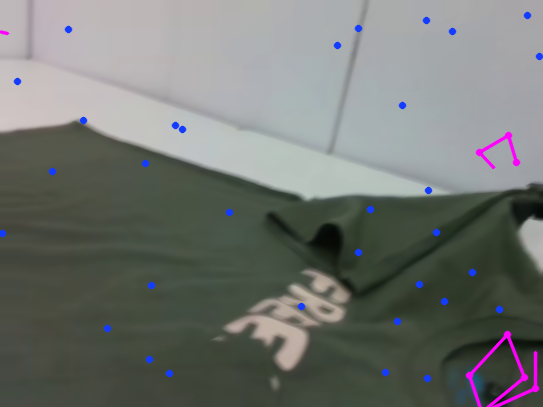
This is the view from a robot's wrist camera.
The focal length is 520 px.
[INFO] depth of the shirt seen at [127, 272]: 16.3 in
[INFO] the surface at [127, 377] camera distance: 11.9 in
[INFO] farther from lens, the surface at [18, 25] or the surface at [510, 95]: the surface at [18, 25]
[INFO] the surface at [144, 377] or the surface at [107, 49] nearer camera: the surface at [144, 377]
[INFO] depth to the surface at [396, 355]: 14.6 in
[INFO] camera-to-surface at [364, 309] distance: 16.7 in
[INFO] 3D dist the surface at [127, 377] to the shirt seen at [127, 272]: 4.9 in
